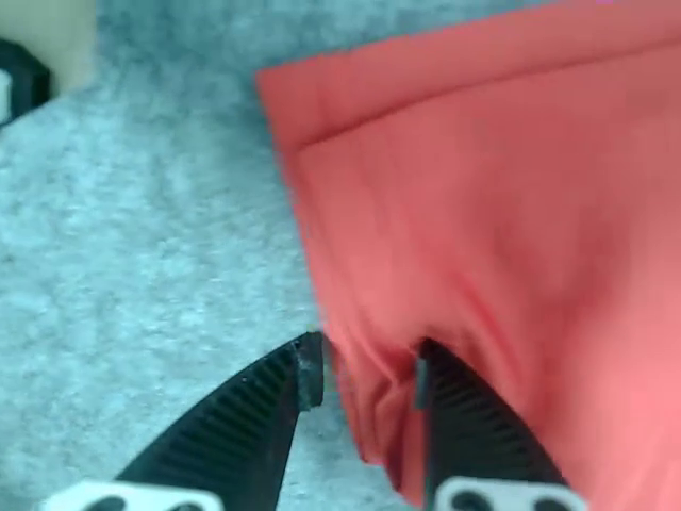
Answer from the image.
From where the picture was taken, the red shirt at x=479, y=213 is about 4.0 inches away.
From where the picture was taken, the point at x=343, y=328 is about 4.5 inches away.
From where the picture was taken, the point at x=286, y=18 is about 3.5 inches away.
From where the picture was taken, the point at x=130, y=298 is about 4.7 inches away.
From where the picture was taken, the point at x=125, y=106 is about 3.8 inches away.
From where the picture was taken, the point at x=87, y=269 is about 4.5 inches away.
Relative to the camera, the point at x=54, y=461 sits at a depth of 5.9 inches.
